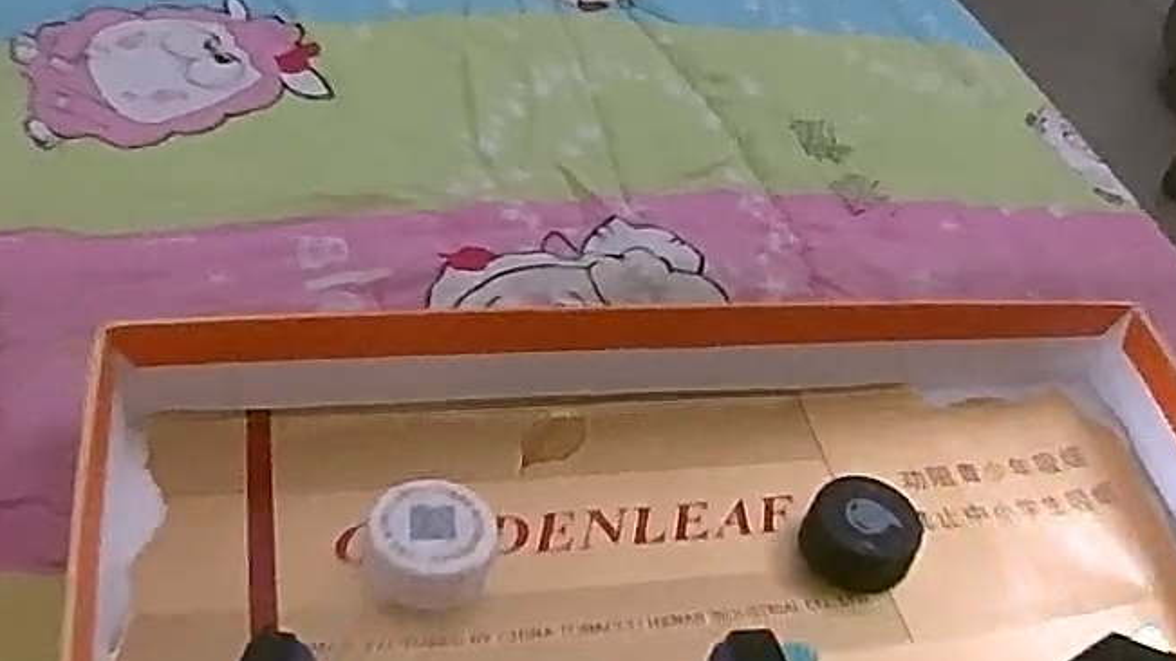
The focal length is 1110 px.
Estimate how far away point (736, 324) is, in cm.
28.6
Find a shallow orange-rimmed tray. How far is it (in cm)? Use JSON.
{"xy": [624, 327], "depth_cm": 28.0}
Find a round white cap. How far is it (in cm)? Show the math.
Pixel: (429, 540)
Endpoints: (364, 546), (497, 546)
Span in pixels = 497 - 364 = 133 px
Real span ≈ 2.9 cm
Depth = focal length · real span / span in pixels = 1110 · 2.9 / 133 = 24.2 cm
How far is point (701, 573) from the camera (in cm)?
25.8
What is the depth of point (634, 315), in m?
0.278
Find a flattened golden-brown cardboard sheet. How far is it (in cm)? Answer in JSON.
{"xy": [985, 613], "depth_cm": 25.7}
